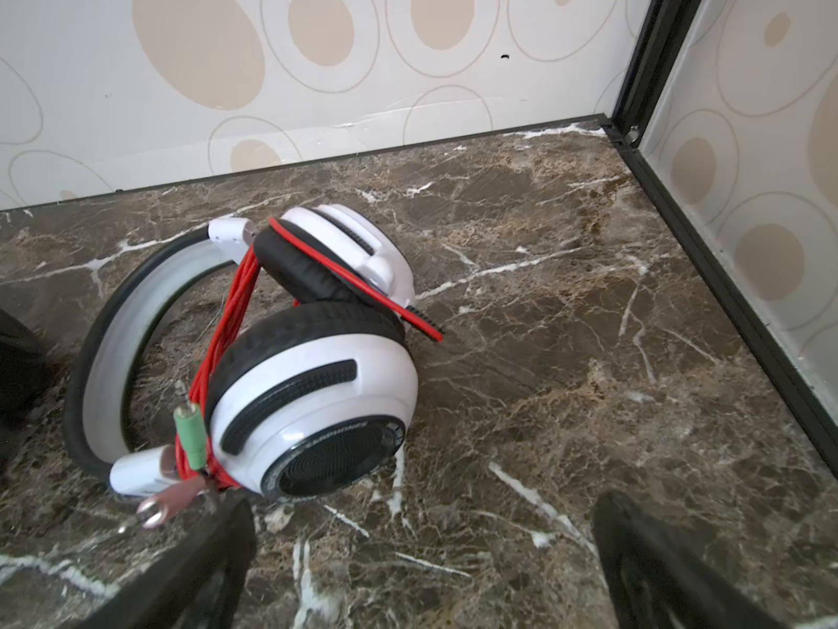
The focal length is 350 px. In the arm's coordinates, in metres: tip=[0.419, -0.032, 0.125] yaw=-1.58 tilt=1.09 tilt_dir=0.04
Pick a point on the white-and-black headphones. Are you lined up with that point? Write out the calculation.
White-and-black headphones: pixel (310, 404)
Spot straight below the gripper: (443, 544)
Gap right in the image ≈ -0.046 m
Gap up in the image ≈ 0.039 m
Image right, in the arm's axes = (cos(yaw), sin(yaw)) = (cos(-1.58), sin(-1.58)) = (-0.009, -1.000)
Image up, in the arm's axes = (-sin(yaw), cos(yaw)) = (1.000, -0.009)
Move = gap right × image right + gap up × image up = -0.046 × (-0.009, -1.000) + 0.039 × (1.000, -0.009) = (0.039, 0.046) m
Target = tip + move = (0.419, -0.032) + (0.039, 0.046) = (0.458, 0.014) m
Distance to move = √(0.039² + 0.046²) = 0.060 m
Lined up (within 0.02 m)? 0.060 ≥ 0.02, so no
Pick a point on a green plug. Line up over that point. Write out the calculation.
Green plug: pixel (191, 431)
Spot straight below the gripper: (443, 544)
Gap right in the image ≈ -0.088 m
Gap up in the image ≈ 0.029 m
Image right, in the arm's axes = (cos(yaw), sin(yaw)) = (cos(-1.58), sin(-1.58)) = (-0.009, -1.000)
Image up, in the arm's axes = (-sin(yaw), cos(yaw)) = (1.000, -0.009)
Move = gap right × image right + gap up × image up = -0.088 × (-0.009, -1.000) + 0.029 × (1.000, -0.009) = (0.030, 0.088) m
Target = tip + move = (0.419, -0.032) + (0.030, 0.088) = (0.449, 0.056) m
Distance to move = √(0.030² + 0.088²) = 0.093 m
Already lined up (within 0.02 m)? 0.093 ≥ 0.02, so no
